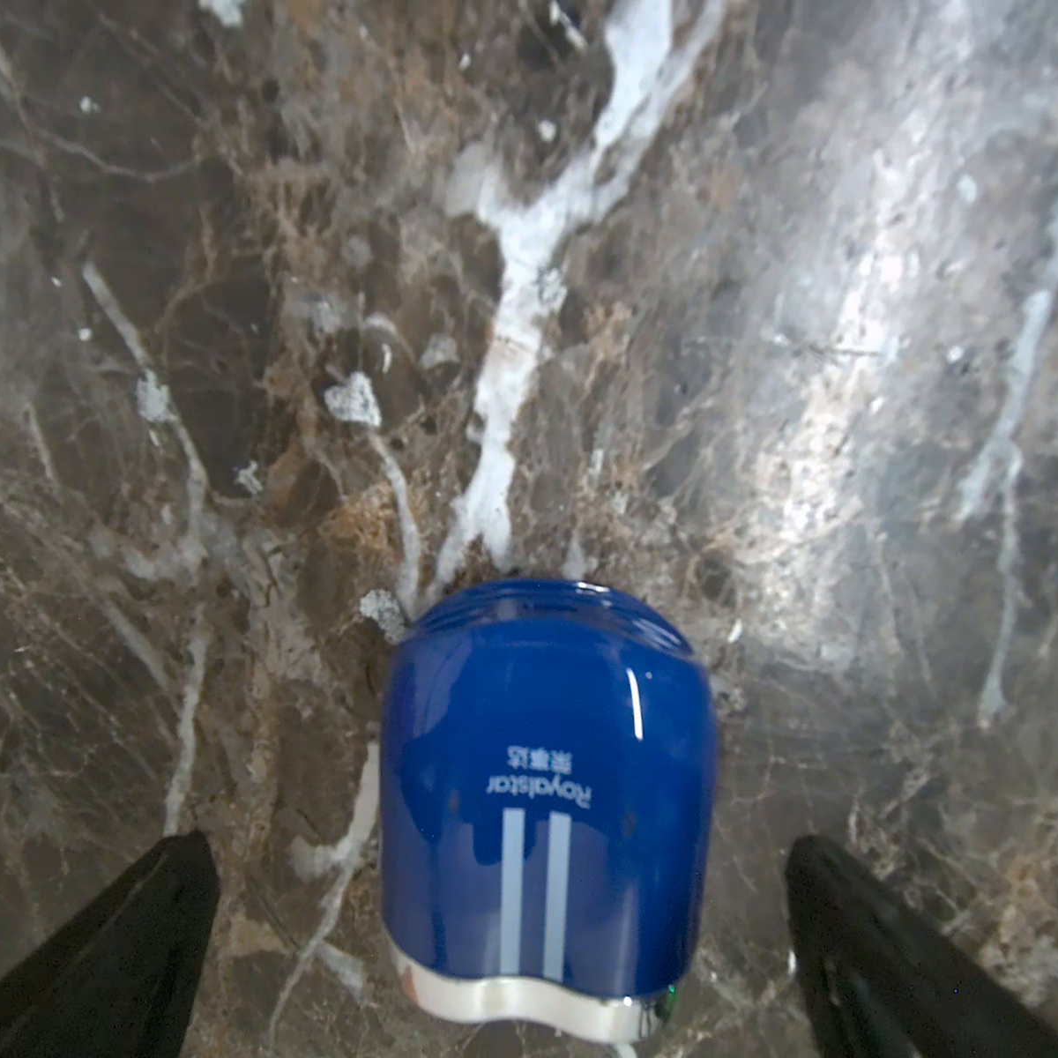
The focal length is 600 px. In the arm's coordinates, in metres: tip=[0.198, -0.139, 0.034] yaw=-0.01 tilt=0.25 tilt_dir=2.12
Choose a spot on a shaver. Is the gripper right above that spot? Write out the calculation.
Shaver: at (543, 797)
Spot straight below the gripper: (497, 861)
Offset right in the image ≈ 0.007 m
Offset up in the image ≈ 0.015 m
Image right, in the arm's axes = (cos(yaw), sin(yaw)) = (cos(-0.01), sin(-0.01)) = (1.000, -0.010)
Image up, in the arm's axes = (-sin(yaw), cos(yaw)) = (0.010, 1.000)
Move = offset right × image right + offset up × image up = 0.007 × (1.000, -0.010) + 0.015 × (0.010, 1.000) = (0.007, 0.015) m
Goal = tip + move = (0.198, -0.139) + (0.007, 0.015) = (0.205, -0.124) m
Distance to move = √(0.007² + 0.015²) = 0.017 m
Lined up (within 0.02 m)? 0.017 < 0.02, so yes
